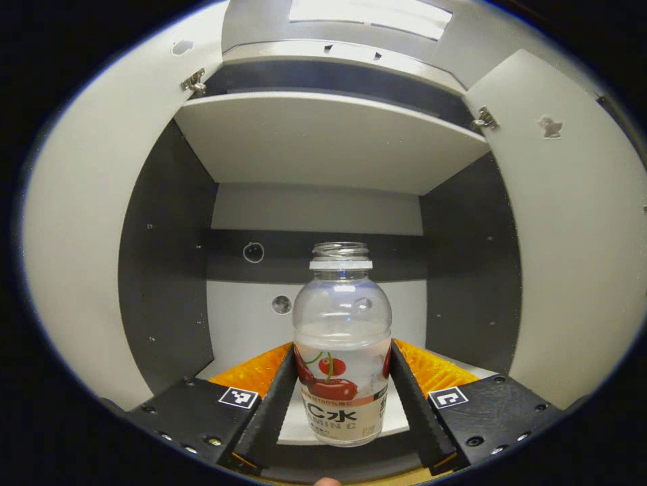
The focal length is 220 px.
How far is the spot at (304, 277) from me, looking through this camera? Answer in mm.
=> Somewhere near 415 millimeters.
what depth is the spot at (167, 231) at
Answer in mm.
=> The depth is 239 millimeters.
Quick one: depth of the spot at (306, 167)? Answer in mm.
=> Around 376 millimeters.
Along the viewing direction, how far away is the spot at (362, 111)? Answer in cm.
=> That's 22.5 centimeters.
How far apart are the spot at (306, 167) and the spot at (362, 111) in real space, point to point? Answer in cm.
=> My estimate is 17.3 centimeters.
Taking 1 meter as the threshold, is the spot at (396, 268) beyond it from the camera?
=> No.
